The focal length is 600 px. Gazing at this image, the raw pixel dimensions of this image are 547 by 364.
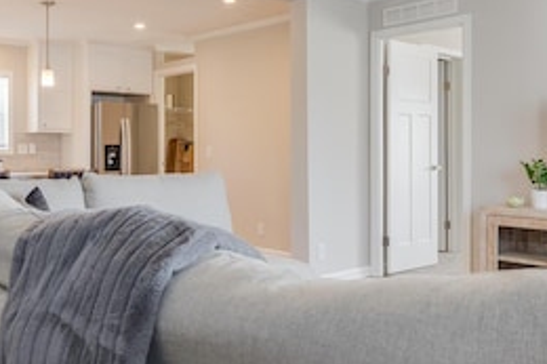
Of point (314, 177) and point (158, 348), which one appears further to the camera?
point (314, 177)

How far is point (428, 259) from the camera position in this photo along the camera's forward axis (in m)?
5.76

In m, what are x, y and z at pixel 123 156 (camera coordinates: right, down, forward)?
(-1.83, -0.31, 7.02)

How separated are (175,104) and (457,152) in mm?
3393

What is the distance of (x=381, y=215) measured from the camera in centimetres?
517

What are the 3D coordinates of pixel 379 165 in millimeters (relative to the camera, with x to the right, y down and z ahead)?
(839, -149, 5097)

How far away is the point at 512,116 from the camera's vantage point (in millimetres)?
4417

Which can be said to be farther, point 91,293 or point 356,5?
point 356,5

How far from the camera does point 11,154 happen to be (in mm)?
6724

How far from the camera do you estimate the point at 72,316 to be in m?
0.95

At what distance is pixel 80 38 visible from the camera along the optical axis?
6.55m

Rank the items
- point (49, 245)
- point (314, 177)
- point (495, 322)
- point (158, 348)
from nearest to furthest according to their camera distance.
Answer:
point (495, 322) < point (158, 348) < point (49, 245) < point (314, 177)

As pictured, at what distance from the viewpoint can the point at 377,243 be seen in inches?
203

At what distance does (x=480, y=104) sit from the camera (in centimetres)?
456

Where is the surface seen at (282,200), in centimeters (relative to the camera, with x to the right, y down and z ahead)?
(6, 17, 595)

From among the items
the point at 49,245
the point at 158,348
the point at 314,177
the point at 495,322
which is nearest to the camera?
the point at 495,322

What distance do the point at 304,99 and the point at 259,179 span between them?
167cm

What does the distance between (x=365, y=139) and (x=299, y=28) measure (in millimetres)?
1081

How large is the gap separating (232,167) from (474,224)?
2711 millimetres

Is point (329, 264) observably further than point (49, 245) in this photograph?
Yes

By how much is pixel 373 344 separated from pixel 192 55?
709cm

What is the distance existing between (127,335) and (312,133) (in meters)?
3.83

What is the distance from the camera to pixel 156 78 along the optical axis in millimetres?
7392
